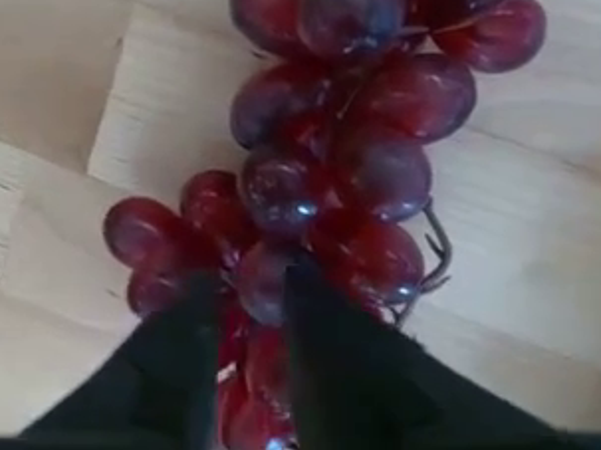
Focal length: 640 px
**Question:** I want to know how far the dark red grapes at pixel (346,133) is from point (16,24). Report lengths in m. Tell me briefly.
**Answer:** Somewhere around 0.089 m.

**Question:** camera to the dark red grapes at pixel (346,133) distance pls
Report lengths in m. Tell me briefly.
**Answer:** Depth: 0.121 m.

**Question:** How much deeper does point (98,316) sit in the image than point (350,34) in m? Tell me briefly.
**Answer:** It's 0.070 m deeper.

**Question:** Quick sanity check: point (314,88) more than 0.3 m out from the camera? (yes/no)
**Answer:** No

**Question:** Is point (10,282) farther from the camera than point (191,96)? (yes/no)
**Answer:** Yes

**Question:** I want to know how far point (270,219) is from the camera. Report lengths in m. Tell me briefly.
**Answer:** Point (270,219) sits about 0.123 m away.

